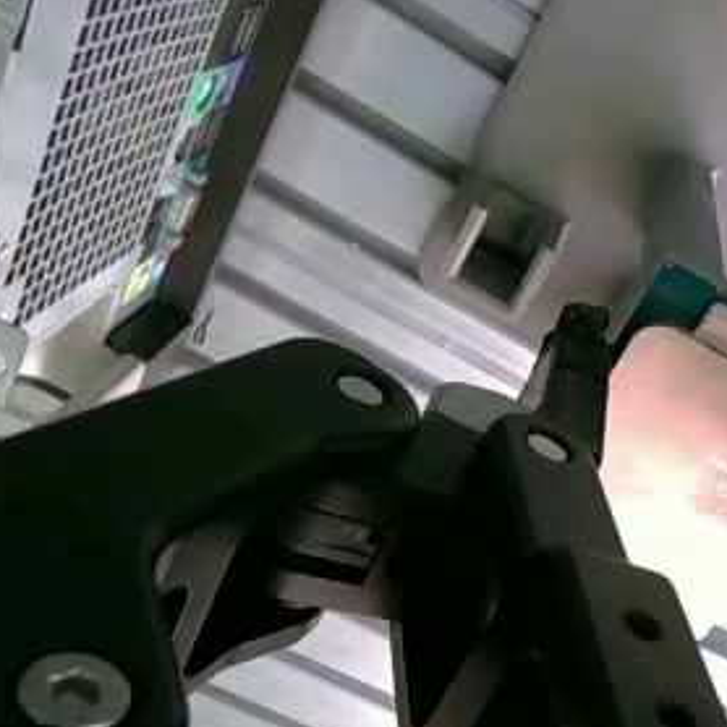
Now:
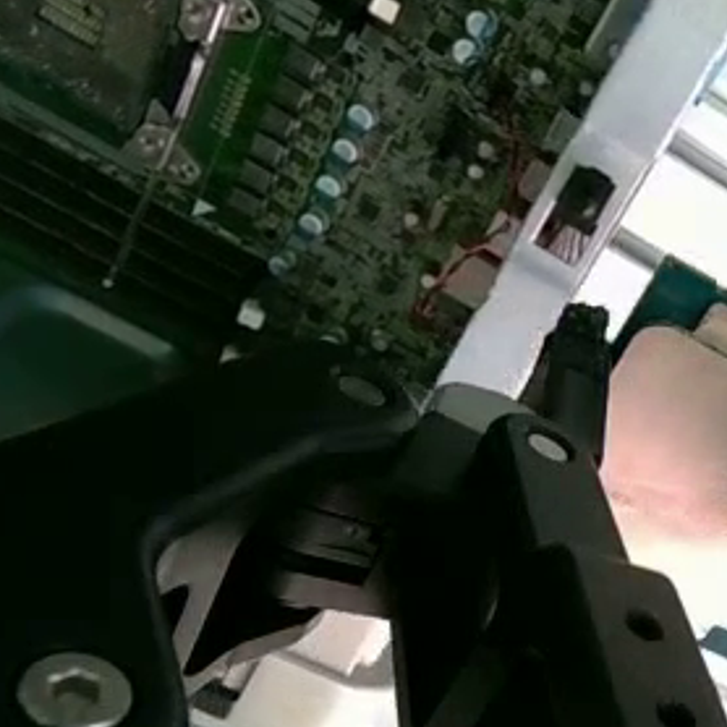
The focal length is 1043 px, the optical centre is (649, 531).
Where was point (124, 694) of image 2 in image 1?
on the gripper
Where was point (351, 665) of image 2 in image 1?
out of view
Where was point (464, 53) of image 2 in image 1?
out of view
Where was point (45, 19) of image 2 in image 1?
out of view
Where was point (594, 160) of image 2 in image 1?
out of view
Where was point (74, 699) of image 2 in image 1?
on the gripper
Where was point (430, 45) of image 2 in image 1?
out of view
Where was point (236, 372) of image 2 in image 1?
on the gripper
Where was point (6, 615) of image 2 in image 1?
on the gripper
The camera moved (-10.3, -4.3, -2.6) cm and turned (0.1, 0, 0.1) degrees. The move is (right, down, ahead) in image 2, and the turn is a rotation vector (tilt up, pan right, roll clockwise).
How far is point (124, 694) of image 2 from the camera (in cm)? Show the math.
Match in image 1: it moves with the camera, so can't triangulate
Depth by eye ≈ 6.5 cm
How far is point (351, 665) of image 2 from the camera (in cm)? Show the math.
Match in image 1: out of view, so can't triangulate
Depth by eye ≈ 27.5 cm
